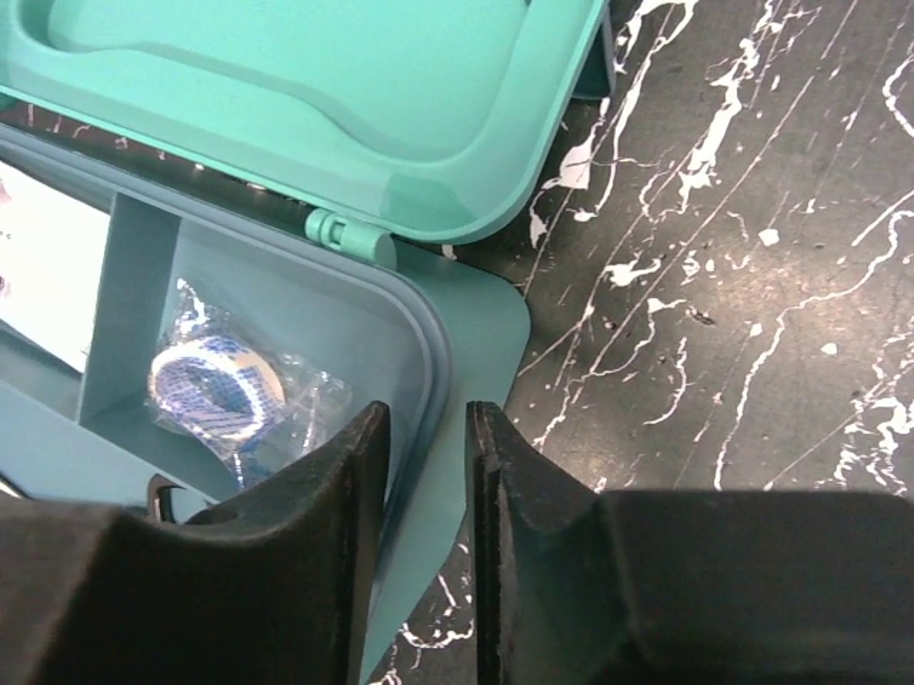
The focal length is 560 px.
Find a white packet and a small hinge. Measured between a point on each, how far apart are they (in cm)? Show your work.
White packet: at (43, 271), depth ≈ 19.1 cm
Small hinge: at (349, 233), depth ≈ 12.9 cm
Gap in the image plane ≈ 11.8 cm
Depth gap = 19.1 − 12.9 = 6.2 cm
Total distance = √(gap in the image plane² + depth gap²) = √(11.8² + 6.2²) = 13.3 cm
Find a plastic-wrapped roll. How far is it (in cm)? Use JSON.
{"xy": [216, 390], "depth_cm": 16.0}
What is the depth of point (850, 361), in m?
0.21
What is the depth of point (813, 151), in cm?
20.7
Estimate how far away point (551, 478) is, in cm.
9.0
